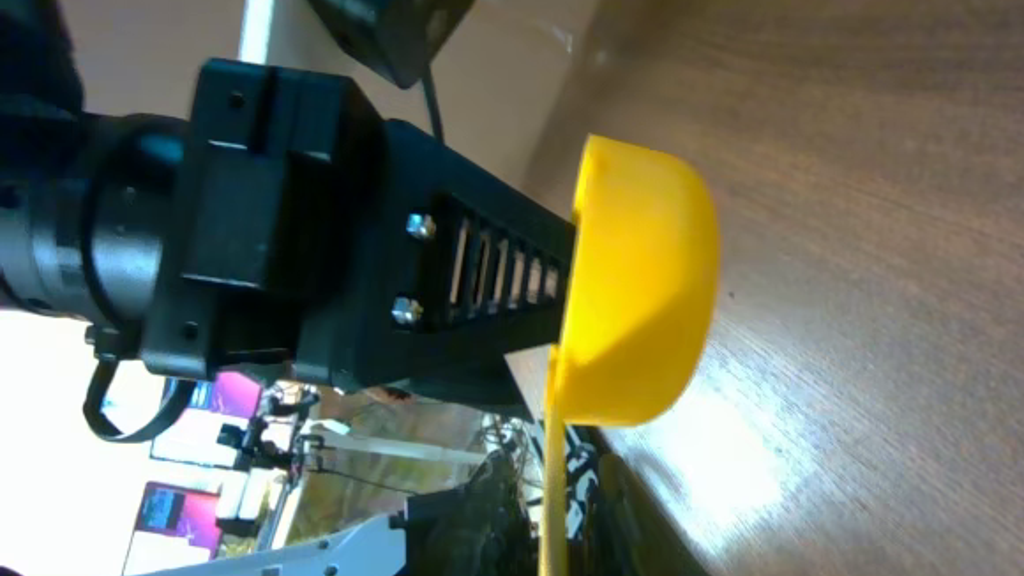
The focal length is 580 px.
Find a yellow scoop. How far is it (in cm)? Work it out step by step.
Position in the image: (625, 352)
Edge pixels: (552, 359), (688, 380)
Apparent size = √((688 - 552)² + (380 - 359)²) = 138 px
Actual size ≈ 2.8 cm
Depth = focal length · actual size / apparent size = 580 · 2.8 / 138 = 11.8 cm
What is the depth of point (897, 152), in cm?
31.0
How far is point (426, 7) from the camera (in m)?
0.161
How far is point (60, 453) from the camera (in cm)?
222.3
